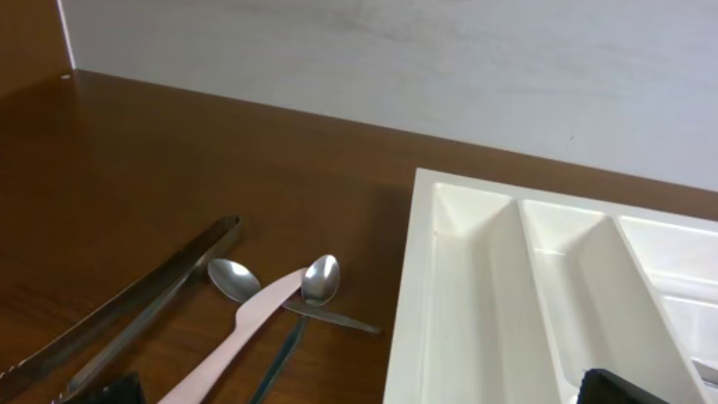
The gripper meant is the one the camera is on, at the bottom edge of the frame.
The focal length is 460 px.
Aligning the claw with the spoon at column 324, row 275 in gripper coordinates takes 2.9 cm left and 9.9 cm down.
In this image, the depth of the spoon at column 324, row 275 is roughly 33.0 cm.
